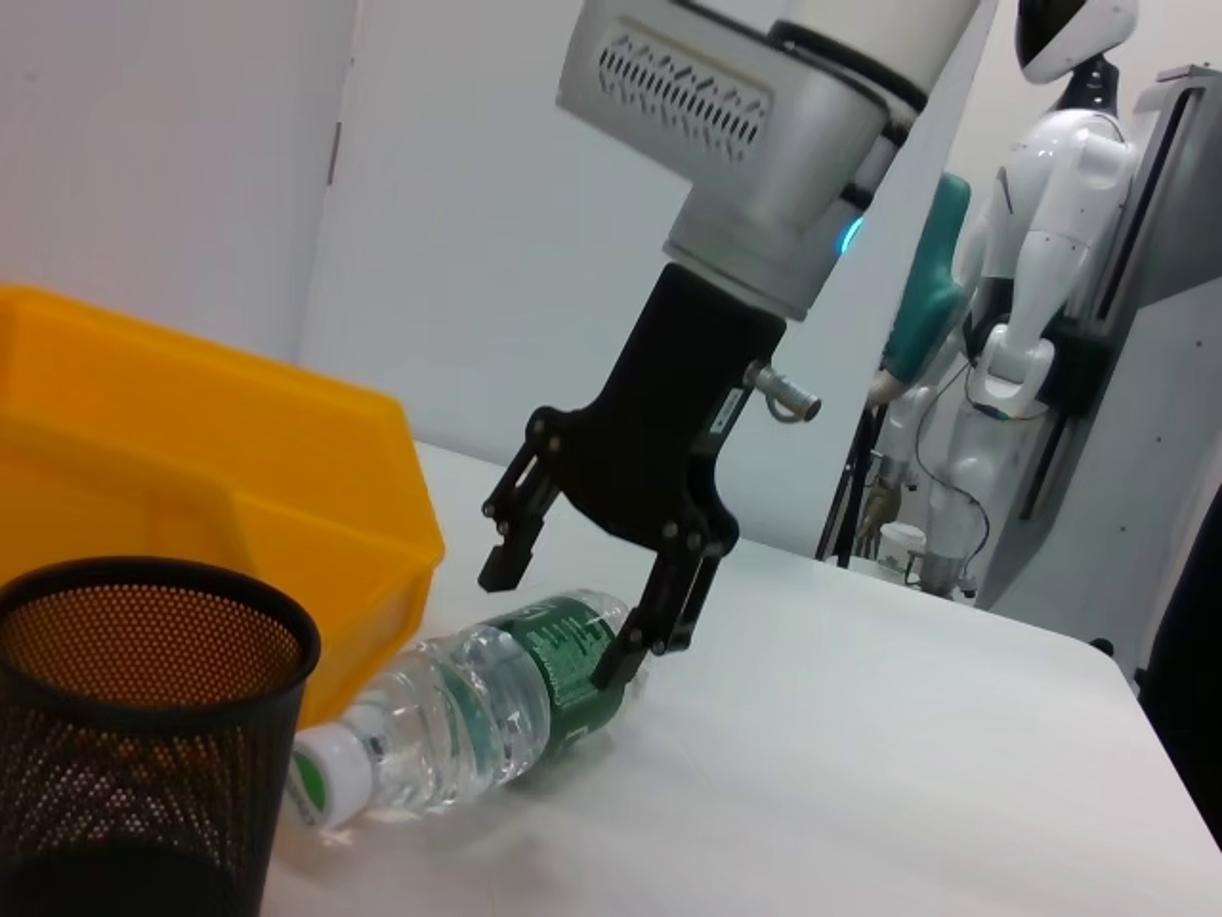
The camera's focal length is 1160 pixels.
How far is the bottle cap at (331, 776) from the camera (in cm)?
35.4
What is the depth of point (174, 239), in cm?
64.8
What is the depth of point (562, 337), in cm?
81.2
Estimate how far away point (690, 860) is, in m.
0.438
